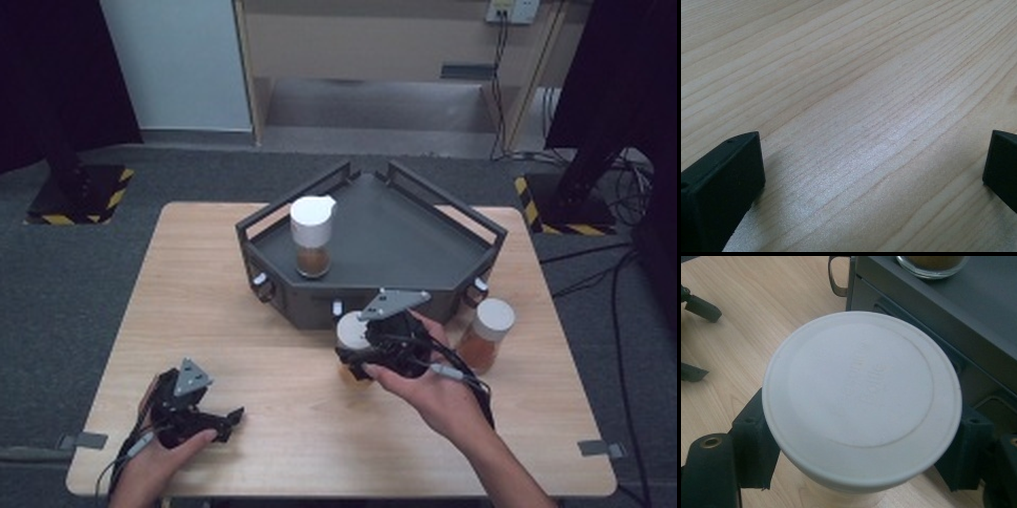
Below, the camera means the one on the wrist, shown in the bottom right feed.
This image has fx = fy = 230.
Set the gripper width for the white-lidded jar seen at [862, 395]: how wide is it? 2.5 inches
